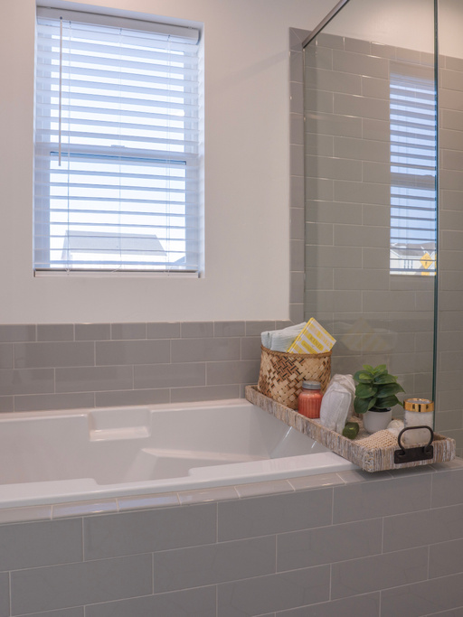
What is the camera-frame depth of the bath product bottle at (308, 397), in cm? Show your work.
Edges: (312, 380), (307, 417)
Real size across the line of sight ~ 13.9 cm
Apparent size = sqrt((312 - 307)**2 + (417 - 380)**2) = 37 px
Focal length ~ 440 px
Distance from the camera = focal length * real size / apparent size = 440 * 13.9 / 37 = 165.3 cm
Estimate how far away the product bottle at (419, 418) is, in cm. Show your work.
Edges: (419, 398), (416, 447)
Real size across the line of sight ~ 14.7 cm
Apparent size = sqrt((419 - 416)**2 + (447 - 398)**2) = 49 px
Distance from the camera = focal length * real size / apparent size = 440 * 14.7 / 49 = 132.0 cm
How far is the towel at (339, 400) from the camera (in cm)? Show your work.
Edges: (343, 374), (331, 430)
Real size across the line of sight ~ 19.5 cm
Apparent size = sqrt((343 - 331)**2 + (430 - 374)**2) = 57 px
Distance from the camera = focal length * real size / apparent size = 440 * 19.5 / 57 = 150.5 cm
